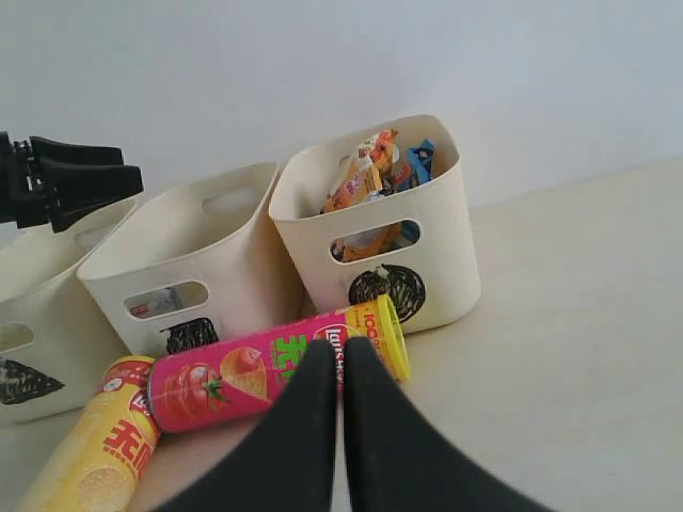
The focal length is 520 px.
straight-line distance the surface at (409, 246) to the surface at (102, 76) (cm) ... 42.8
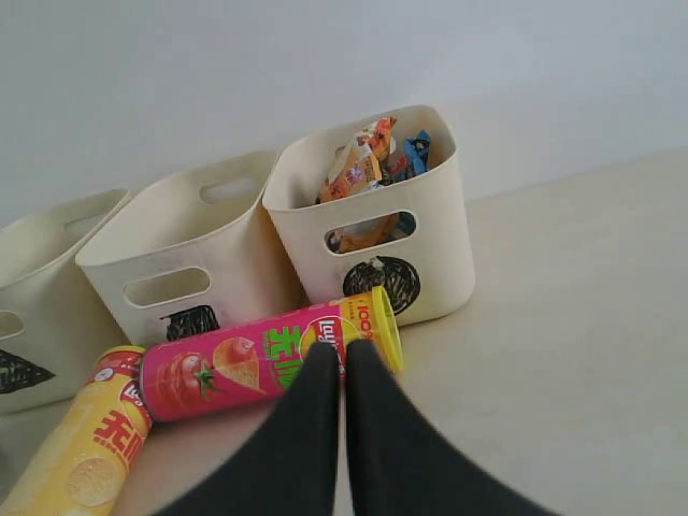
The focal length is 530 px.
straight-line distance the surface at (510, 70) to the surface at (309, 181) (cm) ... 26.0
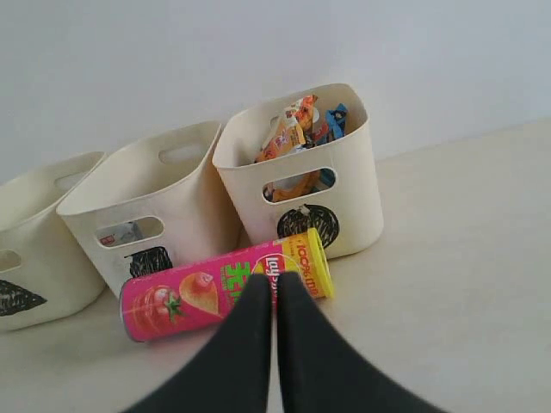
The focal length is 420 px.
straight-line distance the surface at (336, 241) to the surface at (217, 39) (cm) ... 33.1
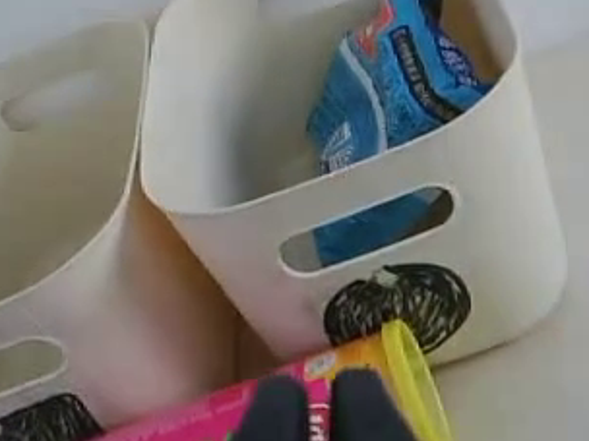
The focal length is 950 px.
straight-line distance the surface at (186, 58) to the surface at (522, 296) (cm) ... 23.5
